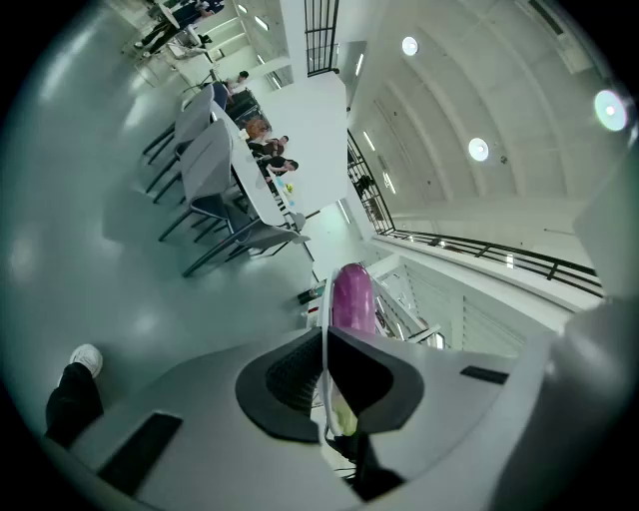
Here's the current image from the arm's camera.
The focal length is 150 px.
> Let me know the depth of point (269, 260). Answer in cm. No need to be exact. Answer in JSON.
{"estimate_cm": 270}
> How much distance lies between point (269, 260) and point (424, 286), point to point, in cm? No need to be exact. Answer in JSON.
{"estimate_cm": 349}
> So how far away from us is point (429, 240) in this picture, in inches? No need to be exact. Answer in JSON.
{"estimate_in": 155}
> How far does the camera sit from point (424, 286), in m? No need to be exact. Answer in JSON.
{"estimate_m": 3.11}
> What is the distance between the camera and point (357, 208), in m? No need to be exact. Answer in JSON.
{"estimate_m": 5.31}
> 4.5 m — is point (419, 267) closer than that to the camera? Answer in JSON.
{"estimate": true}
